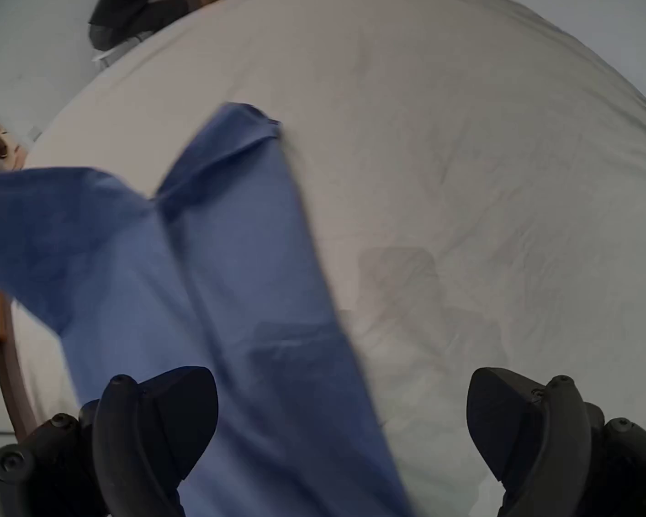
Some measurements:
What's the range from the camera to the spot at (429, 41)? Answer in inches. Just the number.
9.8
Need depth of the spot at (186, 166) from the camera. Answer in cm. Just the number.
18.9
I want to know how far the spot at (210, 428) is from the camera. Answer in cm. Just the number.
9.5
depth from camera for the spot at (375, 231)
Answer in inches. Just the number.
6.7
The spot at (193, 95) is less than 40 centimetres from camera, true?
yes
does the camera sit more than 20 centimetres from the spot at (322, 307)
no
